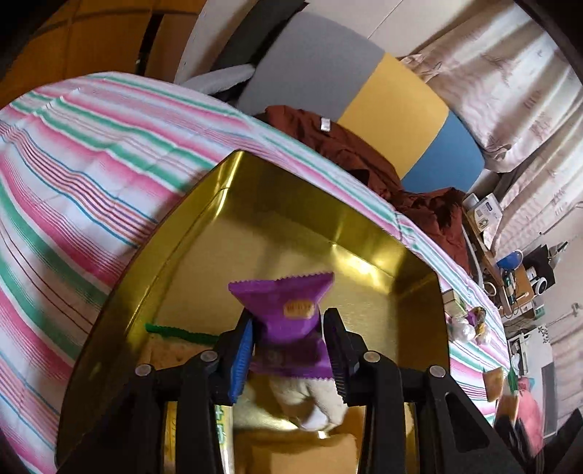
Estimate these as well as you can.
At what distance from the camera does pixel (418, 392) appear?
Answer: 61 mm, roughly.
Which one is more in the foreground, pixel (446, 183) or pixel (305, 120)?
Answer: pixel (305, 120)
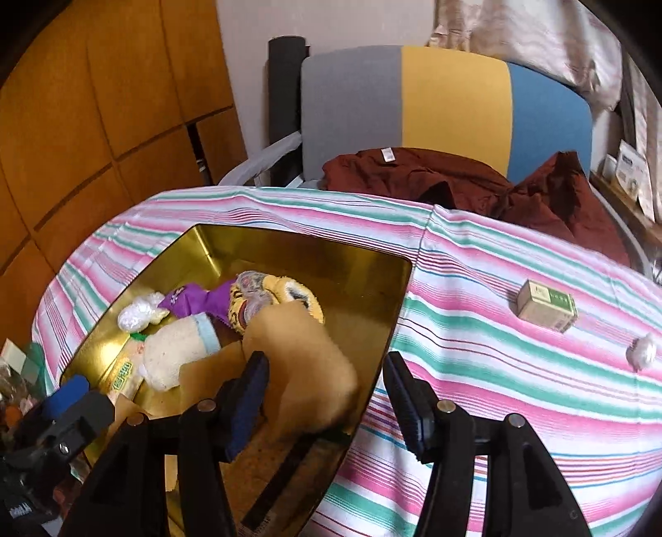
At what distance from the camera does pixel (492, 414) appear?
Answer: 145 mm, roughly.
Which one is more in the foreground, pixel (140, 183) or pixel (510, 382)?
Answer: pixel (510, 382)
